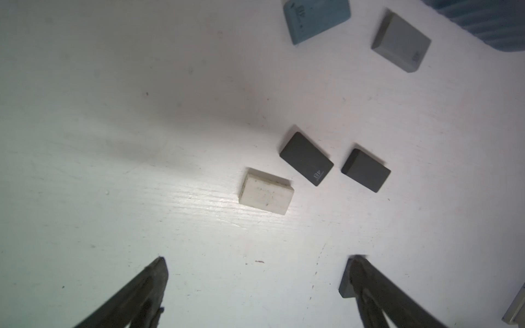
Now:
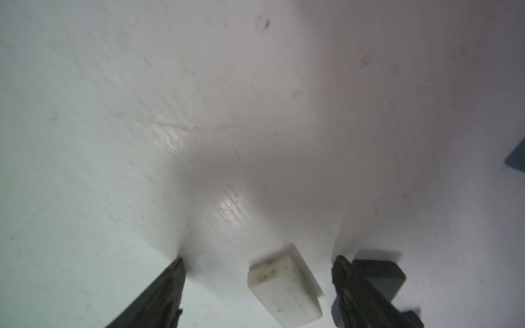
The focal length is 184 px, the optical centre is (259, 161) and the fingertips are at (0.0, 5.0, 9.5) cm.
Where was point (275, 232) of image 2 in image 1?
[230, 168]
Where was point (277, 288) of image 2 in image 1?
[252, 191]
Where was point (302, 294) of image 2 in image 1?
[267, 185]
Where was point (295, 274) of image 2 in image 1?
[253, 178]
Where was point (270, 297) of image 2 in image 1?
[255, 200]
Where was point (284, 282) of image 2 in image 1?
[252, 186]
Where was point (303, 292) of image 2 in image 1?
[267, 183]
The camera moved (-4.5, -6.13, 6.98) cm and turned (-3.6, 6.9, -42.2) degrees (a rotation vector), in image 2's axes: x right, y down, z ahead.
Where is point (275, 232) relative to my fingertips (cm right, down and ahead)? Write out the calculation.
In image 1: (230, 168)
Lens distortion: small
Corrected for the turn = (230, 168) rotated by (3.6, -6.9, 42.2) degrees = (216, 128)
Disparity in y = 128 - 232 = -104 px
Pixels from centre = 128 - 161 = -33 px
Depth = (focal length * move down - pixels from centre * move ahead) / disparity = (184 * (-6.13) - (-33) * 6.98) / (-104) = (-1127.92 - (-230.34)) / (-104) = -897.58 / (-104) = 8.6 cm
Right of the camera ≈ 0.8 cm
Down from the camera ≈ 3.1 cm
Offset = (right, down, depth) - fingertips = (0.8, 3.1, 8.6) - (0.0, 5.0, 9.5) = (0.8, -1.9, -0.9) cm
Between the fingers? no
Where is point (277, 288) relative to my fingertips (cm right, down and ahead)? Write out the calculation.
In image 1: (252, 191)
Lens distortion: small
Corrected for the turn = (252, 191) rotated by (3.6, -6.9, 42.2) degrees = (217, 160)
Disparity in y = 160 - 288 = -128 px
Pixels from centre = 160 - 161 = -1 px
Depth = (focal length * move down - pixels from centre * move ahead) / disparity = (184 * (-6.13) - (-1) * 6.98) / (-128) = (-1127.92 - (-6.98)) / (-128) = -1120.94 / (-128) = 8.8 cm
Right of the camera ≈ 0.9 cm
Down from the camera ≈ 5.6 cm
Offset = (right, down, depth) - fingertips = (0.9, 5.6, 8.8) - (0.0, 5.0, 9.5) = (0.9, 0.6, -0.7) cm
Between the fingers? yes
